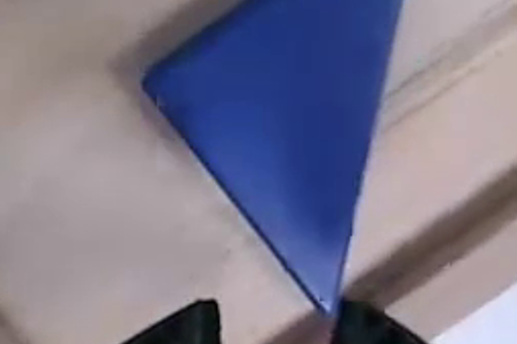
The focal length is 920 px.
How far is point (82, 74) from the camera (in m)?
0.137
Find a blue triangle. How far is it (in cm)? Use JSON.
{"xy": [275, 90], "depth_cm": 12.8}
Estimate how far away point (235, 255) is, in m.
0.147
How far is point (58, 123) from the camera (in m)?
0.140
